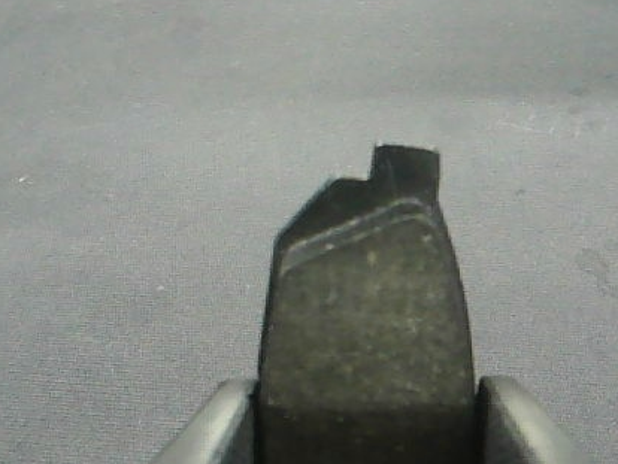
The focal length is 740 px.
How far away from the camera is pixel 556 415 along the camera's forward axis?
14.53 inches

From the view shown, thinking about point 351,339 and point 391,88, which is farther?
point 391,88

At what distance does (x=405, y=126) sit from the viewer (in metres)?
0.594

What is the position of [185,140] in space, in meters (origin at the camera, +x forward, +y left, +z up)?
(0.604, 0.098, 0.073)

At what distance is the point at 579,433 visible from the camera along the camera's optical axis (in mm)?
360

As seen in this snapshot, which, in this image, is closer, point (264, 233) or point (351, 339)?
point (351, 339)

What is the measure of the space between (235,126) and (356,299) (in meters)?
0.511

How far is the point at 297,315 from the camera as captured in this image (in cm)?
11.8

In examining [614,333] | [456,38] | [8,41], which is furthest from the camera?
[8,41]

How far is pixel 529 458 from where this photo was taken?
89 mm

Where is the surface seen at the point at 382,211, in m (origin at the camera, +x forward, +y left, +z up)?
(0.124, -0.012, 0.004)

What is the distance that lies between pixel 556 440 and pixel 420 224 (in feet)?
0.139

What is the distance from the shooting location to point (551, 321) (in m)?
0.418

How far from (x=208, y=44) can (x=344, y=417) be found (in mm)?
666

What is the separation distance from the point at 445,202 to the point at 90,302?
0.243 meters

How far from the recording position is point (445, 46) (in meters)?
0.691

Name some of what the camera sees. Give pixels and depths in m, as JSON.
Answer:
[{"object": "dark conveyor", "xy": [69, 138], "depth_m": 0.621}]

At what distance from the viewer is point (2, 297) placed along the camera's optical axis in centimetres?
48.1
